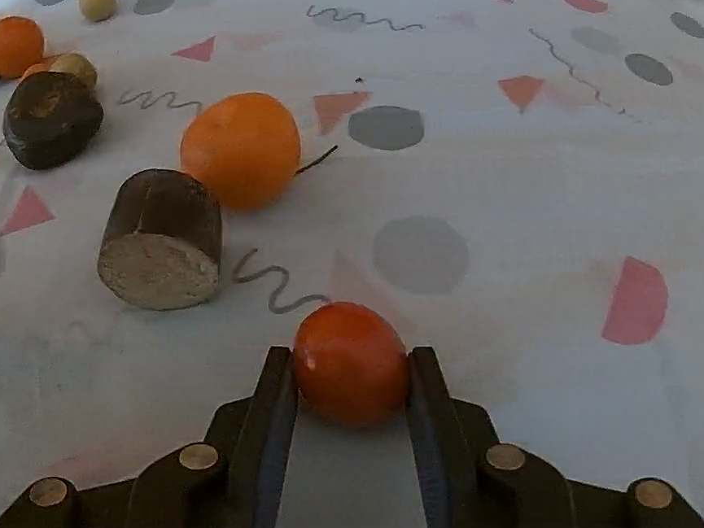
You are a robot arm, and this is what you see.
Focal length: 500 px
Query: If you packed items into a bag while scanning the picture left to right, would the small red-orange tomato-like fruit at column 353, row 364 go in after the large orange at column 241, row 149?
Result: Yes.
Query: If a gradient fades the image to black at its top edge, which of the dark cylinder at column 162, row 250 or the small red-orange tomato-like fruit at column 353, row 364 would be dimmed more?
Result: The dark cylinder.
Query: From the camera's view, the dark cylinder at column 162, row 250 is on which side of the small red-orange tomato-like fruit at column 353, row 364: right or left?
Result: Left.
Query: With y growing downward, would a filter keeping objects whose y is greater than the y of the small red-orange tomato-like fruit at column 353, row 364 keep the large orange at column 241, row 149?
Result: No.
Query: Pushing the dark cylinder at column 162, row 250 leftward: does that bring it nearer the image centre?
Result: No.
